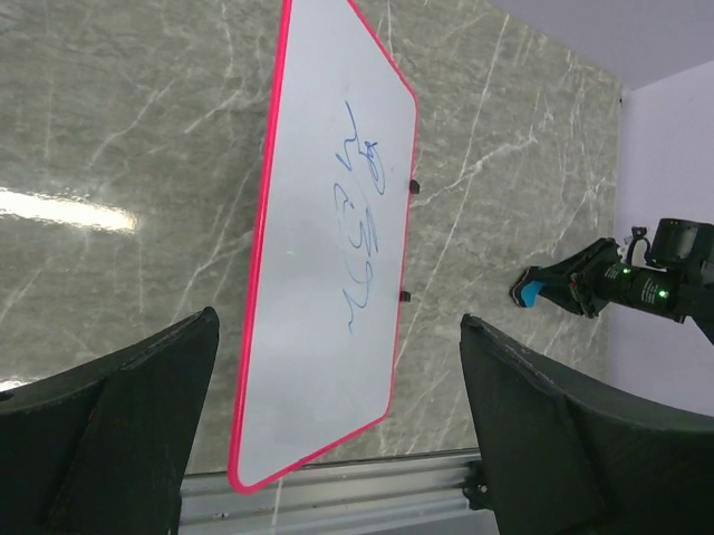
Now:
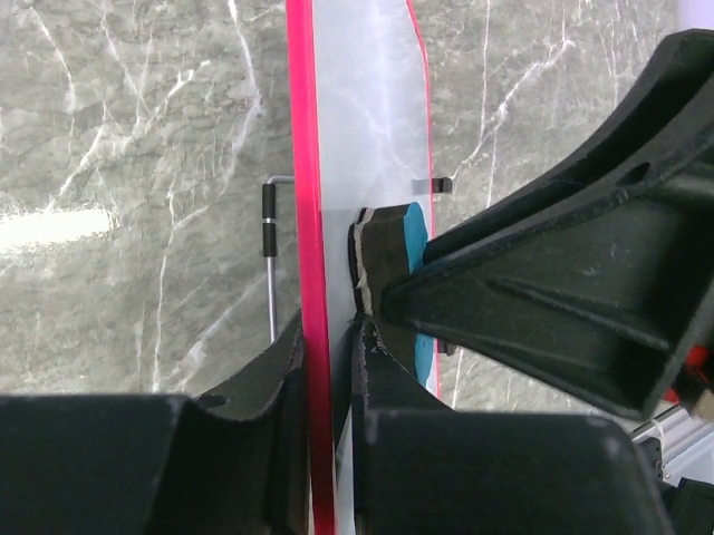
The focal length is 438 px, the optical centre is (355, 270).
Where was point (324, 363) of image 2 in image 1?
moved
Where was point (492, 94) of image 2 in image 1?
[473, 152]
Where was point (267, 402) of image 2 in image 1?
on the gripper
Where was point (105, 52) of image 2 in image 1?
[253, 54]
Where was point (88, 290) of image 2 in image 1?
[201, 174]
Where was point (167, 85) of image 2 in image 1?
hidden
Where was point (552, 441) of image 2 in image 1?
on the gripper
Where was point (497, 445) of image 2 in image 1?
on the gripper
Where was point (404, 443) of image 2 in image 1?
on the gripper
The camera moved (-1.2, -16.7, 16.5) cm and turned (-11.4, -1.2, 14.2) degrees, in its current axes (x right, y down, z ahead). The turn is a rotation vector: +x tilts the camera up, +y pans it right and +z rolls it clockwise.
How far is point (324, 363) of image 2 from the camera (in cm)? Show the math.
Match in image 1: it moved, so can't triangulate
Estimated depth ~ 11.2 cm
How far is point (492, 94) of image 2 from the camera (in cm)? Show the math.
Match in image 1: (473, 152)
Lens distortion: small
Without the rotation = (473, 152) rotated by (11.4, 1.2, -14.2) degrees = (446, 22)
Parallax in y = 22 - 94 = -72 px
Pixels from centre = 22 - 270 = -248 px
Depth = (focal length * move down - pixels from centre * move ahead) / parallax = (438 * (-16.7) - (-248) * 16.5) / (-72) = (-7314.6 - (-4092)) / (-72) = -3222.6 / (-72) = 44.8 cm
